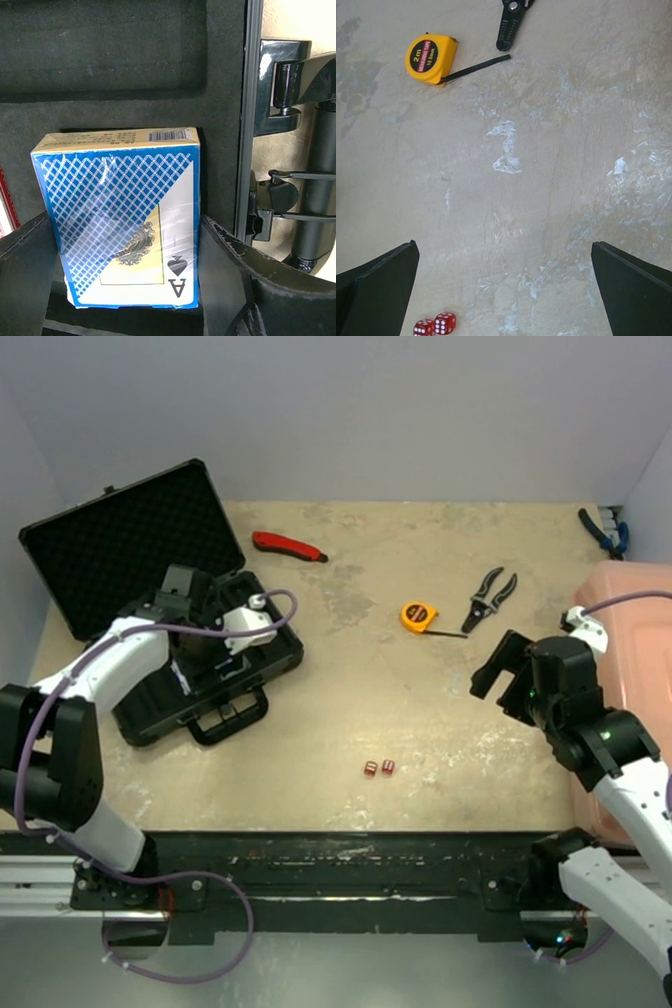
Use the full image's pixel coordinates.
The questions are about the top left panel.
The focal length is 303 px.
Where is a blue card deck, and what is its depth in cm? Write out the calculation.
Location: (122, 210)
Edges: (50, 218), (199, 218)
Apparent size = 199 - 50 = 149 px
Real size ≈ 6.1 cm
Depth = focal length × real size / apparent size = 303 × 6.1 / 149 = 12.4 cm
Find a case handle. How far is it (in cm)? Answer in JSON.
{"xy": [325, 161], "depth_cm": 14.5}
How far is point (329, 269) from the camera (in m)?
0.203
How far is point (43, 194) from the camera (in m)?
0.122
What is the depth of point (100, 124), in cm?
13.2
